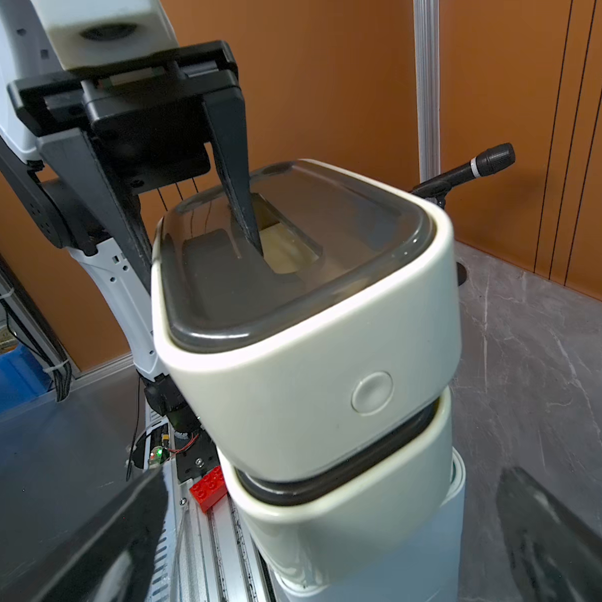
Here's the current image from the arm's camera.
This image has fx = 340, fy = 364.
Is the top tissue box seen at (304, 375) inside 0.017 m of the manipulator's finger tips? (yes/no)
No
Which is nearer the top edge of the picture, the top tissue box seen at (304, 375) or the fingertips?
The top tissue box seen at (304, 375)
